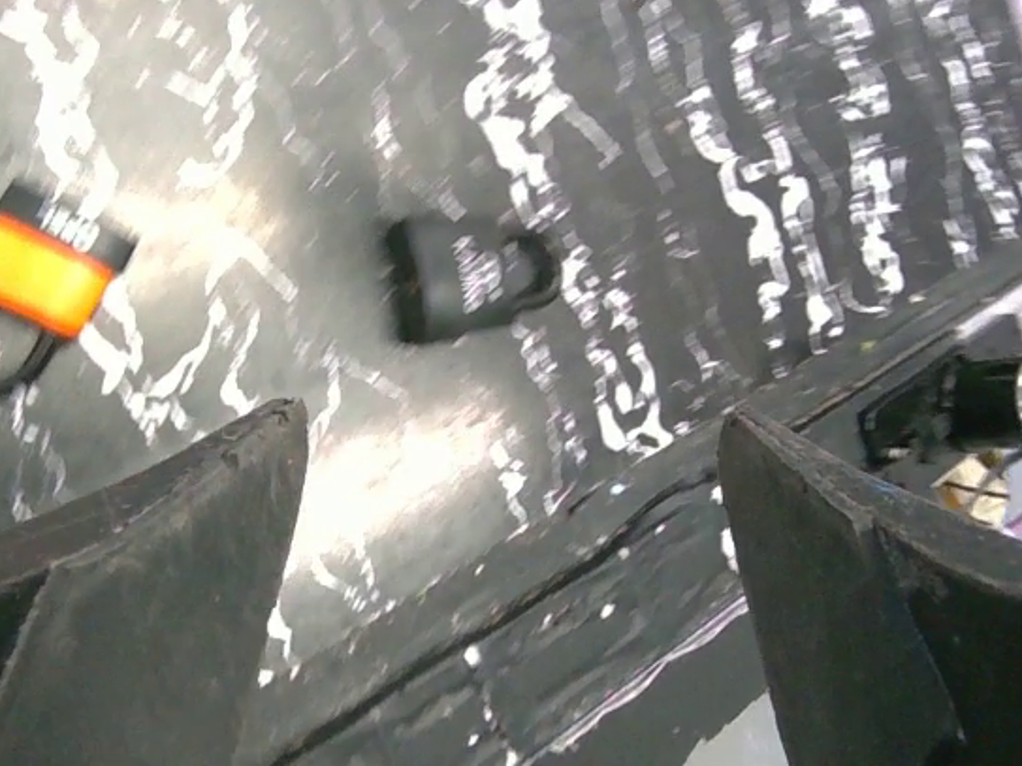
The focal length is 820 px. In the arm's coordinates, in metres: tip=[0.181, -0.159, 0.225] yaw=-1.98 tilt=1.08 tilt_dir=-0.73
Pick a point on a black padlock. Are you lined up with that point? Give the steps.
Black padlock: at (463, 275)
Going straight down, the gripper lands at: (245, 415)
Gap right in the picture ~ 0.085 m
Gap up in the picture ~ 0.062 m
Picture right, in the arm's axes = (cos(yaw), sin(yaw)) = (cos(-1.98), sin(-1.98)) = (-0.398, -0.917)
Picture up, in the arm's axes = (-sin(yaw), cos(yaw)) = (0.917, -0.398)
Move = gap right * picture right + gap up * picture up = 0.085 * (-0.398, -0.917) + 0.062 * (0.917, -0.398) = (0.023, -0.103) m
New position = tip + move = (0.181, -0.159) + (0.023, -0.103) = (0.204, -0.262) m
Length of the move = sqrt(0.023**2 + (-0.103)**2) = 0.106 m
Lined up (within 0.02 m)? 0.106 >= 0.02, so no
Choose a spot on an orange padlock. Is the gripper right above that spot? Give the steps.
Orange padlock: at (38, 268)
Going straight down, the gripper lands at: (245, 415)
Gap right in the picture ~ -0.078 m
Gap up in the picture ~ 0.051 m
Picture right, in the arm's axes = (cos(yaw), sin(yaw)) = (cos(-1.98), sin(-1.98)) = (-0.398, -0.917)
Picture up, in the arm's axes = (-sin(yaw), cos(yaw)) = (0.917, -0.398)
Move = gap right * picture right + gap up * picture up = -0.078 * (-0.398, -0.917) + 0.051 * (0.917, -0.398) = (0.078, 0.051) m
New position = tip + move = (0.181, -0.159) + (0.078, 0.051) = (0.259, -0.108) m
Length of the move = sqrt(0.078**2 + 0.051**2) = 0.093 m
Lined up (within 0.02 m)? 0.093 >= 0.02, so no
